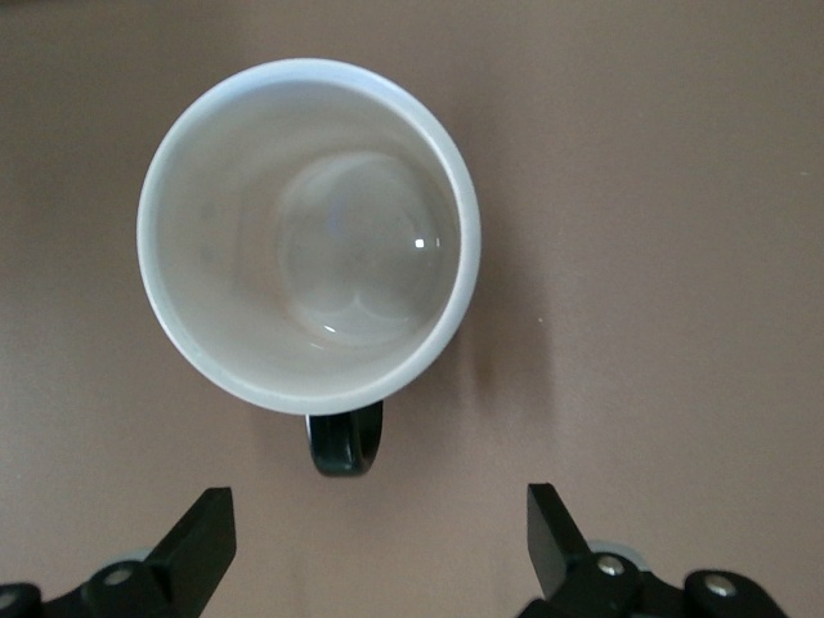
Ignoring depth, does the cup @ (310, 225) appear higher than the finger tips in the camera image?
Yes

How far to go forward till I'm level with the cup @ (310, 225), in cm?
6.8cm

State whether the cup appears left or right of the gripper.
Left

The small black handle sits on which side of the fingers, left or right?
Left

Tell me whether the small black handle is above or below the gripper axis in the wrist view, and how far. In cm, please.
Up: 2.0cm

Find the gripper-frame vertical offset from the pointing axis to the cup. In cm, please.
Up: 9.0cm

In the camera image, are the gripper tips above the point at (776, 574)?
Yes

